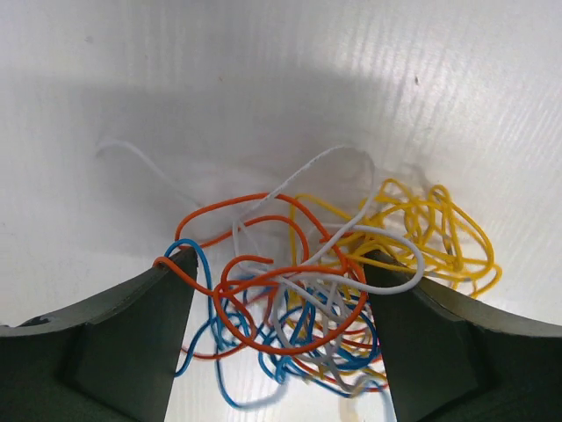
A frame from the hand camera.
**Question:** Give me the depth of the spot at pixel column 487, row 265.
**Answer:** 0.148 meters

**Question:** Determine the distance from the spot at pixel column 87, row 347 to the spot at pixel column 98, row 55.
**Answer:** 0.095 meters

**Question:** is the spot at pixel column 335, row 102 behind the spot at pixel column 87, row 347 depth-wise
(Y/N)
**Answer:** Y

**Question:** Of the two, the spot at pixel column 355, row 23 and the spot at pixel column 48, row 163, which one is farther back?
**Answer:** the spot at pixel column 48, row 163

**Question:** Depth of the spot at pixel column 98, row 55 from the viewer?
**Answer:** 0.113 meters

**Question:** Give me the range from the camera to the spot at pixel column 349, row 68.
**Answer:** 0.114 meters

